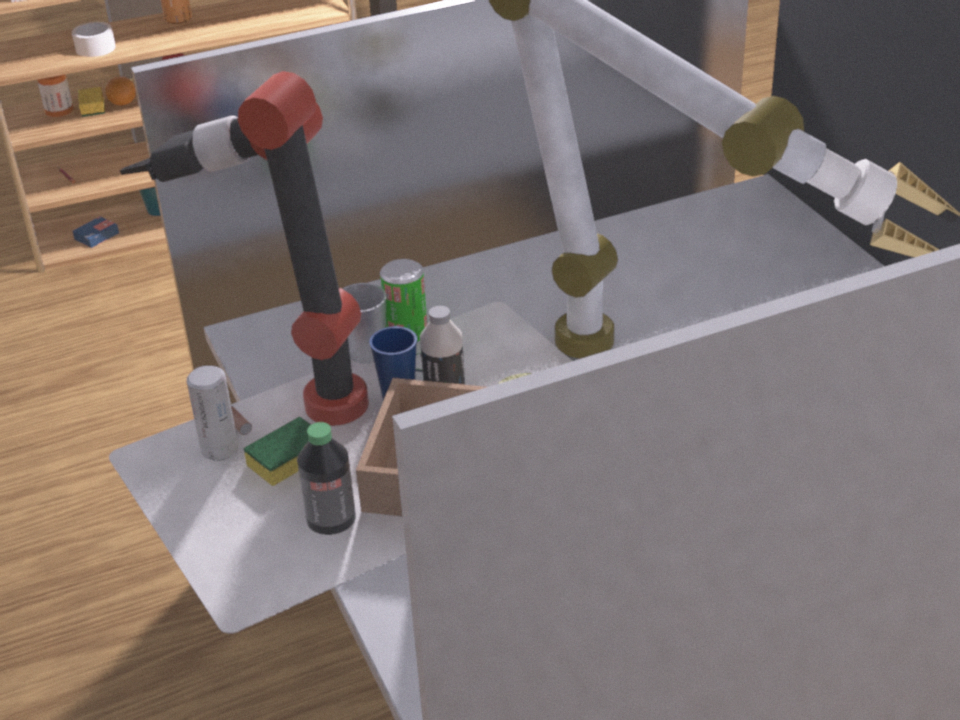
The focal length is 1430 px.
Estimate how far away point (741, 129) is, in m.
1.661
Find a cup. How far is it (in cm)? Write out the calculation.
Location: (393, 355)
Edges: (375, 366), (415, 357)
Size in the image = √((415 - 375)² + (366 - 357)²) = 41 px
Actual size ≈ 5.9 cm
Distance = focal length × actual size / size in the image = 1430 × 5.9 / 41 = 205.8 cm
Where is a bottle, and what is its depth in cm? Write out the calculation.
Location: (326, 482)
Edges: (300, 481), (350, 475)
Size in the image = √((350 - 300)² + (481 - 475)²) = 50 px
Actual size ≈ 6.4 cm
Distance = focal length × actual size / size in the image = 1430 × 6.4 / 50 = 183.0 cm
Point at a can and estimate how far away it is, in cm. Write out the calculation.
Location: (404, 295)
Edges: (400, 259), (406, 327)
Size in the image = √((406 - 400)² + (327 - 259)²) = 68 px
Actual size ≈ 10.4 cm
Distance = focal length × actual size / size in the image = 1430 × 10.4 / 68 = 218.7 cm
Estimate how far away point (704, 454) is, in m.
1.396
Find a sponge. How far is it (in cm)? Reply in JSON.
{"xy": [278, 451], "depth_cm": 197.5}
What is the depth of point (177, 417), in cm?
309.0
